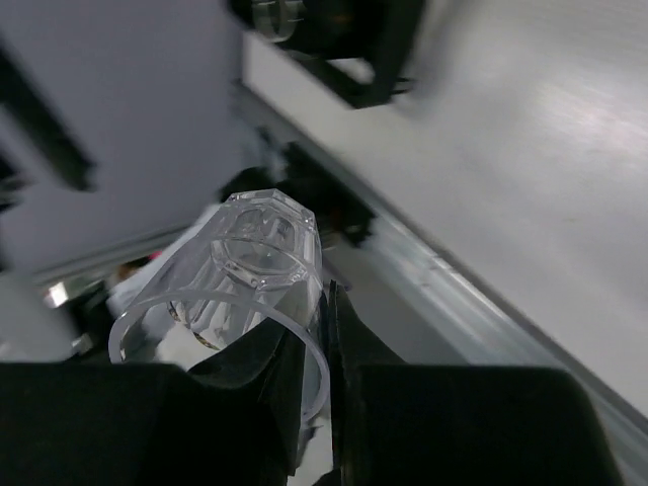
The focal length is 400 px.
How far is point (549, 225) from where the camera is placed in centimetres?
33.6

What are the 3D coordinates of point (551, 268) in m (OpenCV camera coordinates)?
(0.194, 0.024, 0.348)

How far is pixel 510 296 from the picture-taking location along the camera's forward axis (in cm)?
38.9

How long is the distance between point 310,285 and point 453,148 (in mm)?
306

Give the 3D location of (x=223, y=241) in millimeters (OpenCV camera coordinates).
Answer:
(-36, 0, 131)

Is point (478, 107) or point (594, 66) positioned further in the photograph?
point (478, 107)

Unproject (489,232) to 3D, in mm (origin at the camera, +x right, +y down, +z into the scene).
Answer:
(153, -8, 384)

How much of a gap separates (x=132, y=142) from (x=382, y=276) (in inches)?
19.15

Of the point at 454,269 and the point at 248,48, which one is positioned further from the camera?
the point at 248,48

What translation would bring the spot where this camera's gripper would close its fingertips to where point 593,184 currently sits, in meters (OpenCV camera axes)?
(0.205, -0.061, 0.150)

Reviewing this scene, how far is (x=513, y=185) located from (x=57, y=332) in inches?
20.05

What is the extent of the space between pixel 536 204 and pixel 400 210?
6.31 inches

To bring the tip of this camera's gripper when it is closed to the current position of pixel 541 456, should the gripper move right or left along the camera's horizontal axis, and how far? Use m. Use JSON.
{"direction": "right", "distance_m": 0.021}

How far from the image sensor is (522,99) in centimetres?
31.9

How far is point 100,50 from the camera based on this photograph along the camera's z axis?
0.565 metres

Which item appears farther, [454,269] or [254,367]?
[454,269]

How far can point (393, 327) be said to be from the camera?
1.800ft

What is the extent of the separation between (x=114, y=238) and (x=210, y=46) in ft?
1.323

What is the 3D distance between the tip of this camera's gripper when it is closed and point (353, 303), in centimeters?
46.5

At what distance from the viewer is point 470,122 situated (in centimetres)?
36.2

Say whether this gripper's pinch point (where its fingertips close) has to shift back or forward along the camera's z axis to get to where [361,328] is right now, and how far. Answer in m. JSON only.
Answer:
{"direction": "back", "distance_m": 0.052}

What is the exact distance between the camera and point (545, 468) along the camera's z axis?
0.028 m

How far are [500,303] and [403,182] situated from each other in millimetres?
165

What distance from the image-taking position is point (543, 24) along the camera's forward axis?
291 millimetres

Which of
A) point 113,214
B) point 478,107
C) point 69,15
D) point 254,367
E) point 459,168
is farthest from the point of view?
point 113,214

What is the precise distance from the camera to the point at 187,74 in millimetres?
667

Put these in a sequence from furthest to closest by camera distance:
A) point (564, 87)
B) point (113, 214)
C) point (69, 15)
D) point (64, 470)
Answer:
point (113, 214) > point (69, 15) > point (564, 87) > point (64, 470)
